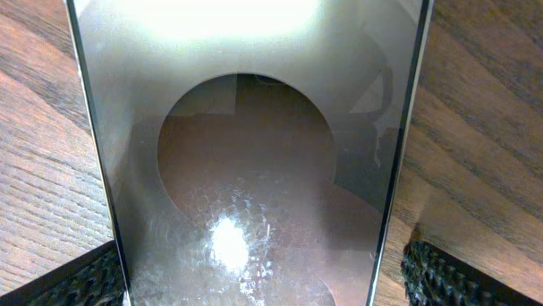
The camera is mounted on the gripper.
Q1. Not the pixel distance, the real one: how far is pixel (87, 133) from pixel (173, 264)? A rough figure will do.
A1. about 5 centimeters

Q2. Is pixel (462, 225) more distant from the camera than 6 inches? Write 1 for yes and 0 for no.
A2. 0

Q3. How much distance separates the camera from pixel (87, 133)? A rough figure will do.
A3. about 8 centimeters

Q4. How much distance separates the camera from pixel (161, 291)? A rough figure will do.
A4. about 10 centimeters

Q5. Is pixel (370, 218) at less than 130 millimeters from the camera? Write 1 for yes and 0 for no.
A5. 1

